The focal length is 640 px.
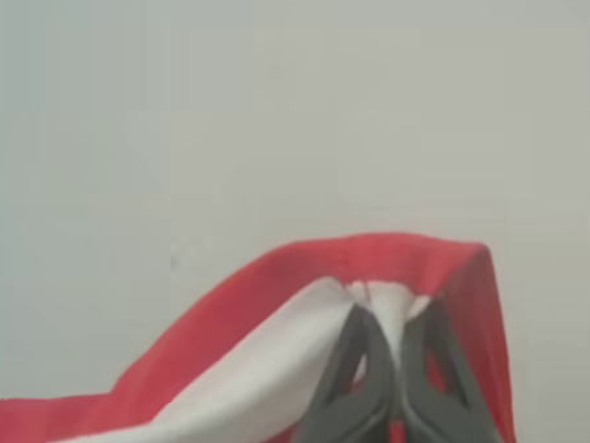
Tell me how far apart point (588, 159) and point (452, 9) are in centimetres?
12.3

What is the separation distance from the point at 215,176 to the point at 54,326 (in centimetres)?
23.8

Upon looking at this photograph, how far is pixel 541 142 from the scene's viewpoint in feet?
1.244

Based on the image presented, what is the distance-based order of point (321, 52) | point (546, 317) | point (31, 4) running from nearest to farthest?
point (546, 317) → point (321, 52) → point (31, 4)

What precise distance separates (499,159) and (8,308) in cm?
47.7

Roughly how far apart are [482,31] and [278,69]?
0.146m

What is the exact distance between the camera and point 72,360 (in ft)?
2.059

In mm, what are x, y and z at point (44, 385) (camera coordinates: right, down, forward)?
(-234, 157, 647)

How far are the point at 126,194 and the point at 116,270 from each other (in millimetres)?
68

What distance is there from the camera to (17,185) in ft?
2.027

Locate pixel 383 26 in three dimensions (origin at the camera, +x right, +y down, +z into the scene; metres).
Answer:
(0.058, -0.124, 0.419)

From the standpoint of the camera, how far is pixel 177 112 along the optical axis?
0.516m

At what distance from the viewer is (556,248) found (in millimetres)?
385

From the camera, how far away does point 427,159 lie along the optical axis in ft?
1.375

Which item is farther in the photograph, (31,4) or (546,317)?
(31,4)

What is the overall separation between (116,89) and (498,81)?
0.301 m

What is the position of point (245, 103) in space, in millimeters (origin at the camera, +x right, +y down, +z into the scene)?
(-32, -83, 483)

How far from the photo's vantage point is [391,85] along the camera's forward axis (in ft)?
1.389

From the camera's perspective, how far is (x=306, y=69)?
454 mm

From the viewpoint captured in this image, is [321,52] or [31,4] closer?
[321,52]

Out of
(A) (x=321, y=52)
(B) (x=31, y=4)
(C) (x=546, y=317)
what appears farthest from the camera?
(B) (x=31, y=4)

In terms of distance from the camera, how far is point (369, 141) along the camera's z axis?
17.27 inches
